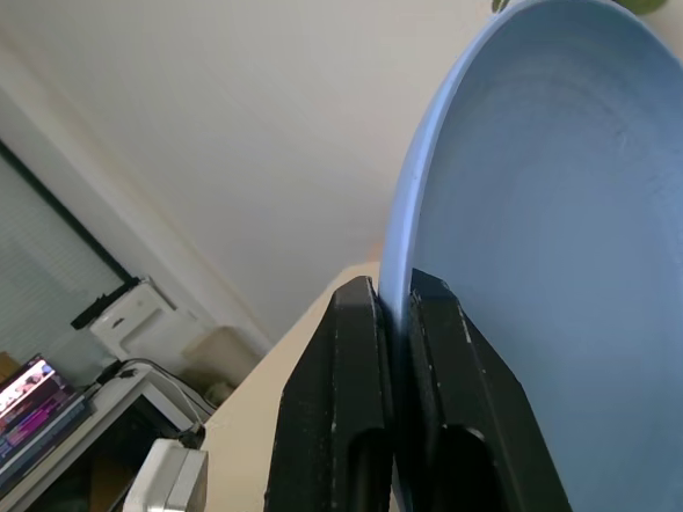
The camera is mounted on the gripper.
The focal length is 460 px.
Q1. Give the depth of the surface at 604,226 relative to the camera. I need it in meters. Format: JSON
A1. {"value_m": 0.163}

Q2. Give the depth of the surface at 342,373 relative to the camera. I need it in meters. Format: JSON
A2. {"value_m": 0.065}

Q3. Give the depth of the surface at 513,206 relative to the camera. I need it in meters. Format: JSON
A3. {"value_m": 0.138}

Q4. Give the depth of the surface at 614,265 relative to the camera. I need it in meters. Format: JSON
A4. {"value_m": 0.164}

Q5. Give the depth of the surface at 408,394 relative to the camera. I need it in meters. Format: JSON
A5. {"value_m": 0.071}

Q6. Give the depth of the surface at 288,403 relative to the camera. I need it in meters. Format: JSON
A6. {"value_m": 0.064}

